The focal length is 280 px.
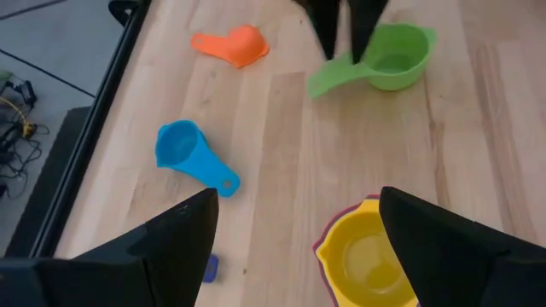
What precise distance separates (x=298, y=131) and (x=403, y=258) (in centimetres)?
25.4

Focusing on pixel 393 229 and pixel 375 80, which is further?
pixel 375 80

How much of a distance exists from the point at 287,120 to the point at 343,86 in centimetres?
8.1

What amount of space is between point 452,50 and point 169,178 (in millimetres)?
383

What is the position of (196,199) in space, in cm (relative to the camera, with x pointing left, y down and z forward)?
(2.6, 1.5, 9.3)

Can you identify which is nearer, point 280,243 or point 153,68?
point 280,243

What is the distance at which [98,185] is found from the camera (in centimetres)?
41.6

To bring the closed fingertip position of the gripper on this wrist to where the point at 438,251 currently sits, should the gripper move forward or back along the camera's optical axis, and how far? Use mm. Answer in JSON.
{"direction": "back", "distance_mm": 34}

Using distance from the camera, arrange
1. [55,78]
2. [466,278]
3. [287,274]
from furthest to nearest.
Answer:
[55,78], [287,274], [466,278]

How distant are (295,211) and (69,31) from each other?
10.631 feet

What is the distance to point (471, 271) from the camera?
6.4 cm

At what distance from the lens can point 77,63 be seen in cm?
230.1

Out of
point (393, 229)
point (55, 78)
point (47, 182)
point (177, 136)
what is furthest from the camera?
point (55, 78)

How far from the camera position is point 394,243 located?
9.8 centimetres

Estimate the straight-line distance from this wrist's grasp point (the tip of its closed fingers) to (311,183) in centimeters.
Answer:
19.9

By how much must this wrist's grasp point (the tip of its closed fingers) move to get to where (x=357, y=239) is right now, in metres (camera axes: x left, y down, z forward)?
(-0.063, 0.055, 0.136)

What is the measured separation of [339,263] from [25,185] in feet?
7.99

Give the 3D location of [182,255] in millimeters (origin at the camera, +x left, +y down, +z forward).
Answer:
(25, 27, 75)

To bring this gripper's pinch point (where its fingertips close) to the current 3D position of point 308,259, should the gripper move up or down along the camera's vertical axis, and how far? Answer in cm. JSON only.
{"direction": "down", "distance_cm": 8.4}

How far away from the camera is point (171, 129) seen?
365 mm

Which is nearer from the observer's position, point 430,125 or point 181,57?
point 430,125

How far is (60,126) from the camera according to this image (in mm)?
2031

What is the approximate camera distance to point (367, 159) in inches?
11.65

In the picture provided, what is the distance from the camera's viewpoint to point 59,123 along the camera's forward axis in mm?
2053

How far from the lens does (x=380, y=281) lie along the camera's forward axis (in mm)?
234

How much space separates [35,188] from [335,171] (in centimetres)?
225.8

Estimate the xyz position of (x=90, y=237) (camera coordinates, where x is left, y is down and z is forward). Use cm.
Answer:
(25.6, 11.3, 38.0)
